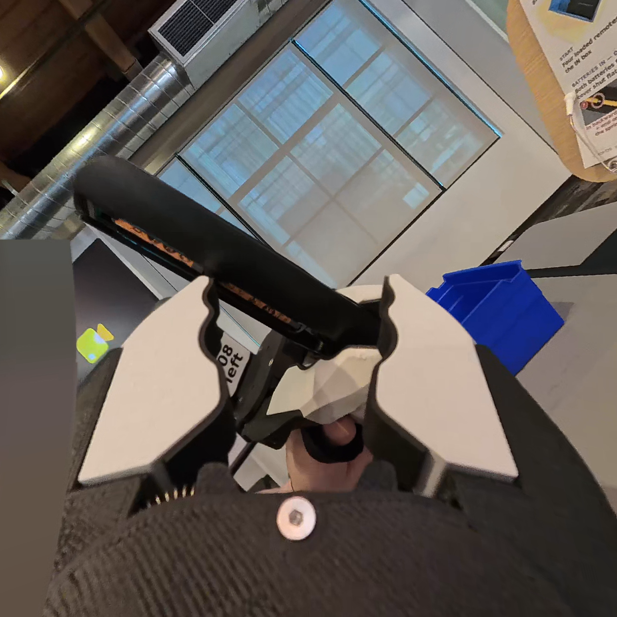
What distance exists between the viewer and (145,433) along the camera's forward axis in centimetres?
6.8

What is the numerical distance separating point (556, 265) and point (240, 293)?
0.604 metres

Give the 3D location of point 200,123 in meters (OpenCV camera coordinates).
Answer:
(-1.031, -1.759, 2.914)

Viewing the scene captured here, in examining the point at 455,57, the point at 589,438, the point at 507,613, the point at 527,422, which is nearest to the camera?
the point at 507,613

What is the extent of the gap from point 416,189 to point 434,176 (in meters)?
0.206

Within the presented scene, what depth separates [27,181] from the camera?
2.459 m

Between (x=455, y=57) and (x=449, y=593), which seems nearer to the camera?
(x=449, y=593)

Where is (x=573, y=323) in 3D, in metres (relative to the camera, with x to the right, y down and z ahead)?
(0.331, 0.015, 0.415)

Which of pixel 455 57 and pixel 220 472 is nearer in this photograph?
pixel 220 472

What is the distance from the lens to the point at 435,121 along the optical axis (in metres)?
2.972

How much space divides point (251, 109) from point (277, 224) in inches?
44.30

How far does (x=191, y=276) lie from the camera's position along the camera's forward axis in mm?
141

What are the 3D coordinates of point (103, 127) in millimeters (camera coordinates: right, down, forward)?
(-1465, -1299, 2174)

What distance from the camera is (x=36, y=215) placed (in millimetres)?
2211

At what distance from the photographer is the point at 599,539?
0.179 feet

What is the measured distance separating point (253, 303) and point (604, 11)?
0.403 m

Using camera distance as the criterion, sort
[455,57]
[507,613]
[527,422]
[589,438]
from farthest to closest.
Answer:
[455,57] → [589,438] → [527,422] → [507,613]

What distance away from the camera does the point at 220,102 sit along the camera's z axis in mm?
2889

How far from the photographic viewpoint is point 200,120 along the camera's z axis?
2.896m

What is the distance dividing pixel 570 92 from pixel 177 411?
18.51 inches

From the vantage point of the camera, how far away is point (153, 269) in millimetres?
2907

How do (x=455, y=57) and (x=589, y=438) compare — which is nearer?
(x=589, y=438)

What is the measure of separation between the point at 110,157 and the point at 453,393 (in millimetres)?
140
